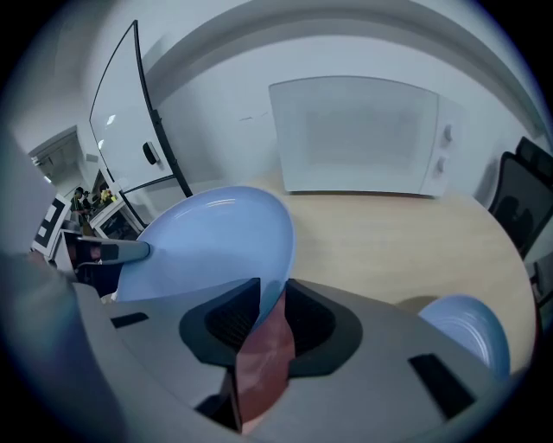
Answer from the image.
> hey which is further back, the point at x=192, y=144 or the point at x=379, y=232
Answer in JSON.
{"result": "point at x=192, y=144"}
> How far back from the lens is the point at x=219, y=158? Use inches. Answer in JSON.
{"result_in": 29.5}
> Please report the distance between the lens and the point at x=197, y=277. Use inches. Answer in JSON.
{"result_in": 5.4}
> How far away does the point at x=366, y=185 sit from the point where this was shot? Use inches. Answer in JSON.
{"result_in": 10.1}
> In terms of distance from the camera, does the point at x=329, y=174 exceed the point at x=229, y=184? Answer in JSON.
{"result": false}
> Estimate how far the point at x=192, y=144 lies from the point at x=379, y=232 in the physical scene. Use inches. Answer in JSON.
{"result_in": 41.1}
